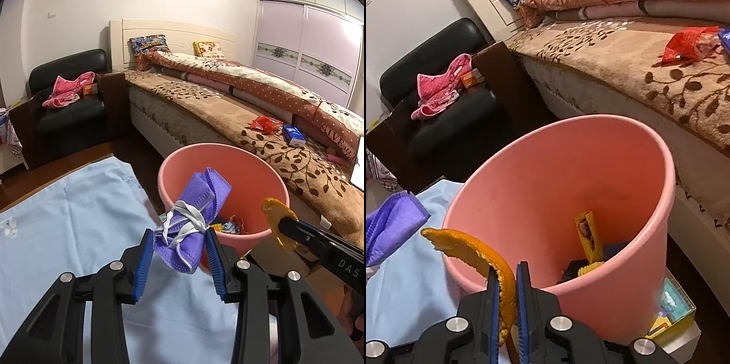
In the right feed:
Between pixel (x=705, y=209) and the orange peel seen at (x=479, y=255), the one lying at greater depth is pixel (x=705, y=209).
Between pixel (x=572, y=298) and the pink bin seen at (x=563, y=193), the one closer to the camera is pixel (x=572, y=298).
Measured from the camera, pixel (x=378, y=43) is 1.529 m away.
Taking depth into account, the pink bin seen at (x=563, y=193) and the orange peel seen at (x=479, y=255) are 0.259 m apart.
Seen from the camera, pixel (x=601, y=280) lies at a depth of 0.151 m.
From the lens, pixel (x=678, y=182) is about 0.442 m away.
